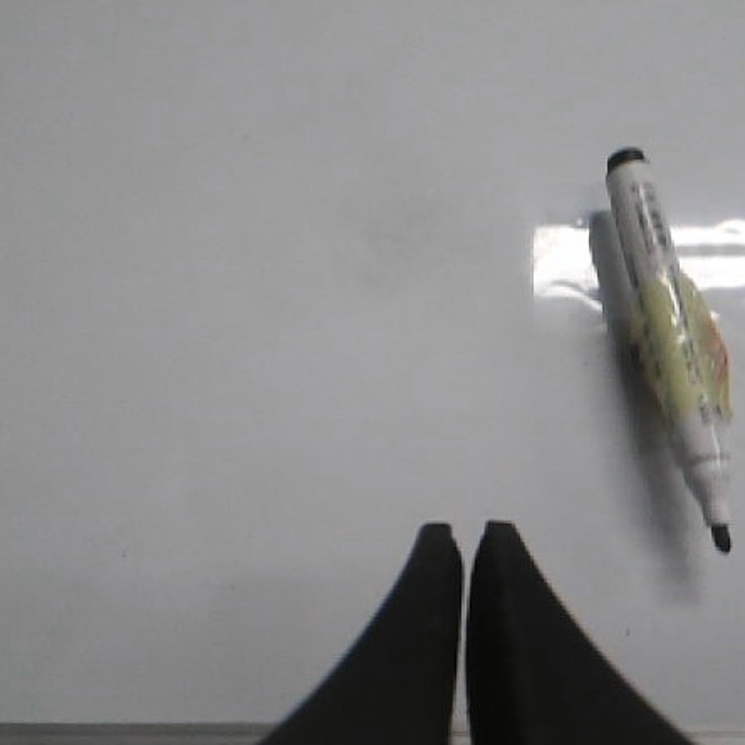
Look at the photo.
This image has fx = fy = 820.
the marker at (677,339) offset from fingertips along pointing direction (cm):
14
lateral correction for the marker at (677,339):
right
